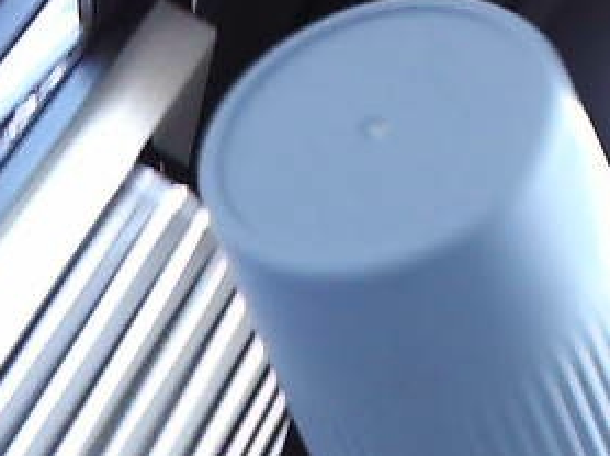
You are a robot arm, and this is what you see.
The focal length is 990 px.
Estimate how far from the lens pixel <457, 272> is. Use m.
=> about 0.155 m
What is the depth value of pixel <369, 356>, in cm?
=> about 16.5 cm
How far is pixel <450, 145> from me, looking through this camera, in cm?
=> about 16.6 cm
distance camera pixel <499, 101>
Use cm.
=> about 16.8 cm
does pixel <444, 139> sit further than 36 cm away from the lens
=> no
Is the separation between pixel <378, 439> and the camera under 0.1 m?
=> no
